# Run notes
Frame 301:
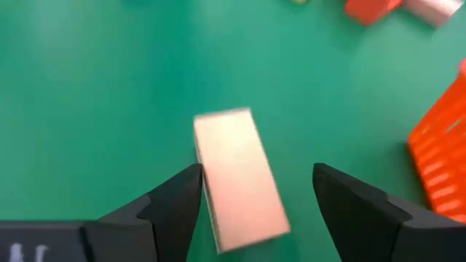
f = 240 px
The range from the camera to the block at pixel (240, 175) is 0.097m.
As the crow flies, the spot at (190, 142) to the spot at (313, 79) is 0.095m.
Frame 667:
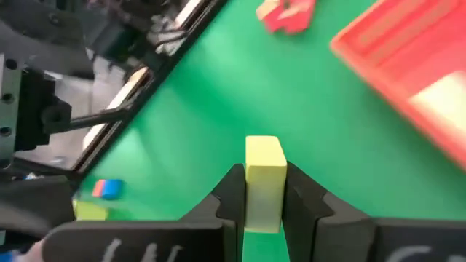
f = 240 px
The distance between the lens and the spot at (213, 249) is 0.035m.
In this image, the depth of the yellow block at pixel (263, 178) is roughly 0.081m.
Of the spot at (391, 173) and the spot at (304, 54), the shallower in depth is the spot at (391, 173).
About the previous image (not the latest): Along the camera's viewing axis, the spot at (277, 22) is 0.188m out.
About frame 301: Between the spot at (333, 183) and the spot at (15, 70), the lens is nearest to the spot at (333, 183).
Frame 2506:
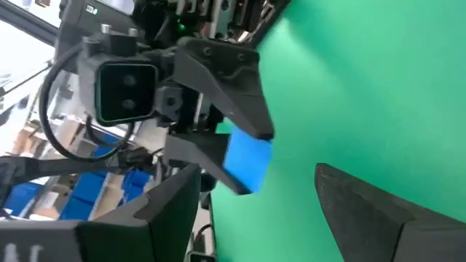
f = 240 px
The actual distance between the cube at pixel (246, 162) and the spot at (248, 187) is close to 0.014m.
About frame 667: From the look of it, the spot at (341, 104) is 0.227m from the camera.
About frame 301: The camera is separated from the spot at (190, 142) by 0.130m.
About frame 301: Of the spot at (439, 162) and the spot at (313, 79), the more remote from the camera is the spot at (313, 79).
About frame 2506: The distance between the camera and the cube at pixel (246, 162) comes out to 0.124m.
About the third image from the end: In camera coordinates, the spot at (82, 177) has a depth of 0.115m.
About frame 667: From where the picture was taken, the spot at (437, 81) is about 0.183m away.
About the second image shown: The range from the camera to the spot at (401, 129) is 0.187m.
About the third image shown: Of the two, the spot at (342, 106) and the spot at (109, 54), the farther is the spot at (342, 106).
